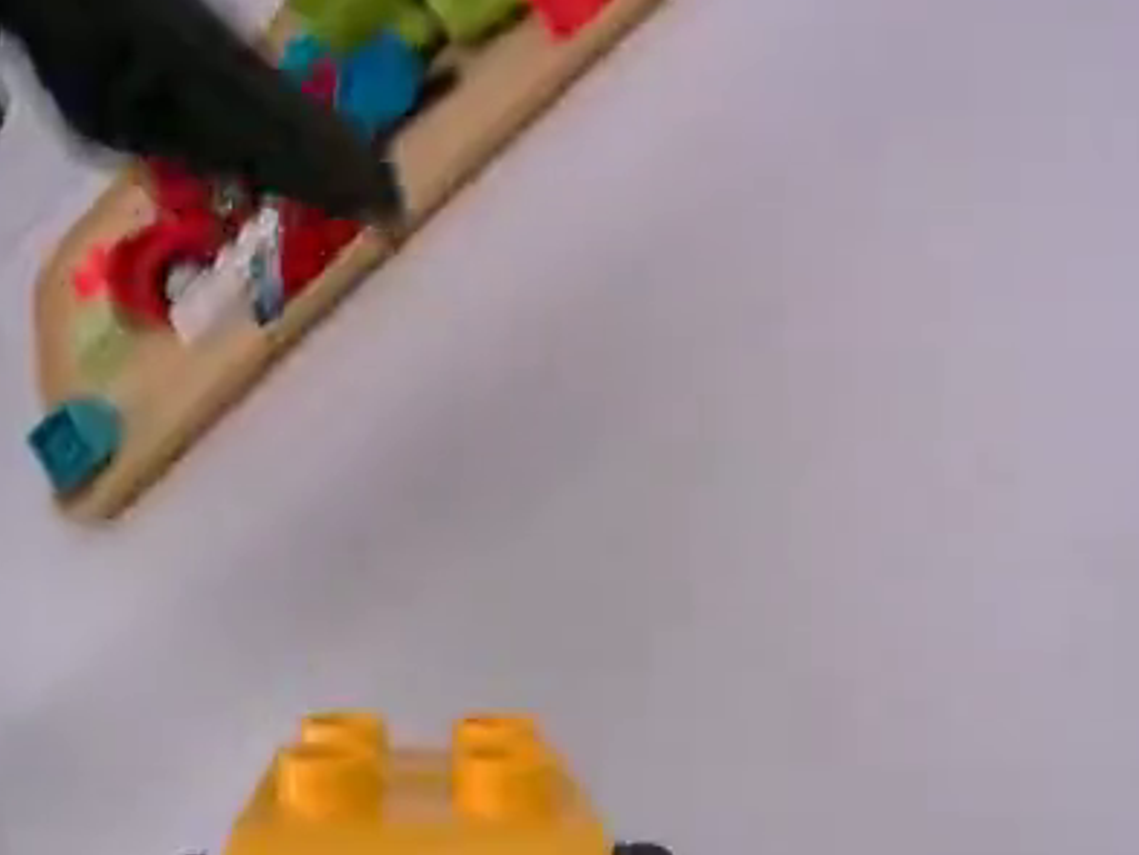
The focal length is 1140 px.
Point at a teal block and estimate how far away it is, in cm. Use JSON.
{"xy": [73, 444], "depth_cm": 50.6}
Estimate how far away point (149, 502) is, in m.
0.497
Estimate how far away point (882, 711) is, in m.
0.246
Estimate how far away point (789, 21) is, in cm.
38.1
